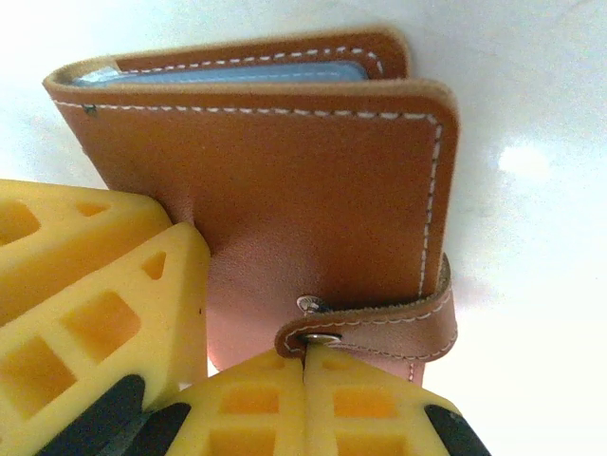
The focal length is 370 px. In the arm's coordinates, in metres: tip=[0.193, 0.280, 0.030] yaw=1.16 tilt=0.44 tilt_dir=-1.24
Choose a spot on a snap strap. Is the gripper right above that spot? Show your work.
Snap strap: at (379, 323)
Where the gripper would land: (329, 298)
Error right in the image: about 0.014 m
Error up in the image: about 0.023 m (measured parallel to the ground, though from here the point appears below the landing spot)
Image right, in the arm's axes = (cos(yaw), sin(yaw)) = (cos(1.16), sin(1.16)) = (0.399, 0.917)
Image up, in the arm's axes = (-sin(yaw), cos(yaw)) = (-0.917, 0.399)
Move = error right * image right + error up * image up = 0.014 * (0.399, 0.917) + 0.023 * (-0.917, 0.399) = (-0.016, 0.022) m
New position = tip + move = (0.193, 0.280) + (-0.016, 0.022) = (0.177, 0.302) m
Length of the move = sqrt((-0.016)^2 + 0.022^2) = 0.027 m
Lined up (within 0.02 m)? 0.027 >= 0.02, so no
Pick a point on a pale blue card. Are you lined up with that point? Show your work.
Pale blue card: at (227, 73)
Where the gripper would land: (329, 298)
Error right in the image: about -0.021 m
Error up in the image: about 0.063 m
Image right, in the arm's axes = (cos(yaw), sin(yaw)) = (cos(1.16), sin(1.16)) = (0.399, 0.917)
Image up, in the arm's axes = (-sin(yaw), cos(yaw)) = (-0.917, 0.399)
Move = error right * image right + error up * image up = -0.021 * (0.399, 0.917) + 0.063 * (-0.917, 0.399) = (-0.066, 0.006) m
New position = tip + move = (0.193, 0.280) + (-0.066, 0.006) = (0.127, 0.286) m
Length of the move = sqrt((-0.066)^2 + 0.006^2) = 0.066 m
Lined up (within 0.02 m)? 0.066 >= 0.02, so no
